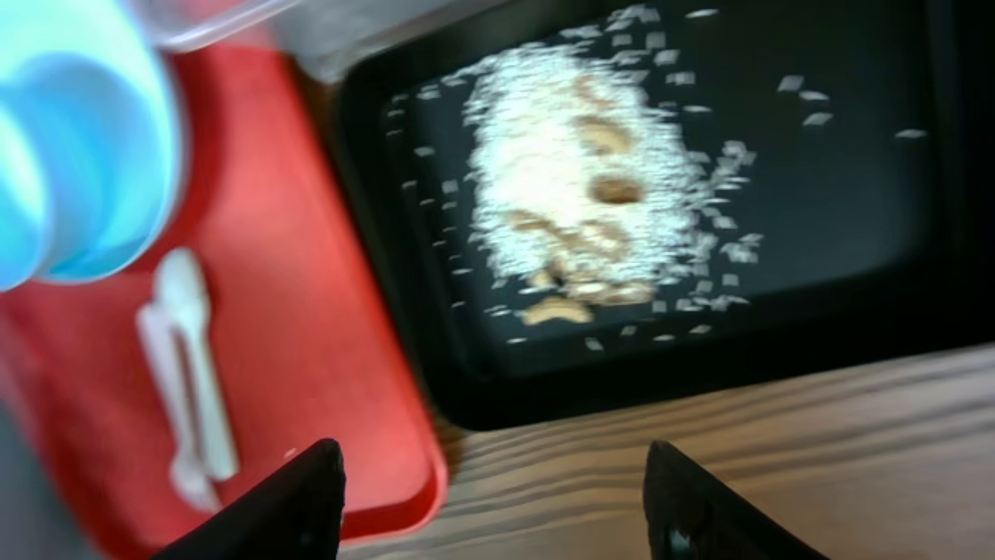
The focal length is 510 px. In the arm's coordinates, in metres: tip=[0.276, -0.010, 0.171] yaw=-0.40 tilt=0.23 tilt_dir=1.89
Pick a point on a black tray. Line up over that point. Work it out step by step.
Black tray: at (865, 203)
Where the gripper would land: (547, 263)
Error right in the image ≈ 0.145 m
Error up in the image ≈ 0.034 m
Image right, in the arm's axes = (cos(yaw), sin(yaw)) = (cos(-0.40), sin(-0.40)) = (0.921, -0.389)
Image up, in the arm's axes = (-sin(yaw), cos(yaw)) = (0.389, 0.921)
Move = error right · image right + error up · image up = 0.145 · (0.921, -0.389) + 0.034 · (0.389, 0.921) = (0.147, -0.025) m
Goal = tip + move = (0.276, -0.010) + (0.147, -0.025) = (0.423, -0.035) m
Length of the move = √(0.147² + (-0.025)²) = 0.149 m
Lined up already (within 0.02 m)? 0.149 ≥ 0.02, so no
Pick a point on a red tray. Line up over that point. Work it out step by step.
Red tray: at (313, 366)
Where the gripper would land: (547, 263)
Error right in the image ≈ -0.141 m
Error up in the image ≈ -0.072 m
Image right, in the arm's axes = (cos(yaw), sin(yaw)) = (cos(-0.40), sin(-0.40)) = (0.921, -0.389)
Image up, in the arm's axes = (-sin(yaw), cos(yaw)) = (0.389, 0.921)
Move = error right · image right + error up · image up = -0.141 · (0.921, -0.389) + (-0.072) · (0.389, 0.921) = (-0.158, -0.011) m
Goal = tip + move = (0.276, -0.010) + (-0.158, -0.011) = (0.118, -0.021) m
Length of the move = √((-0.158)² + (-0.011)²) = 0.158 m
Lined up already (within 0.02 m)? 0.158 ≥ 0.02, so no
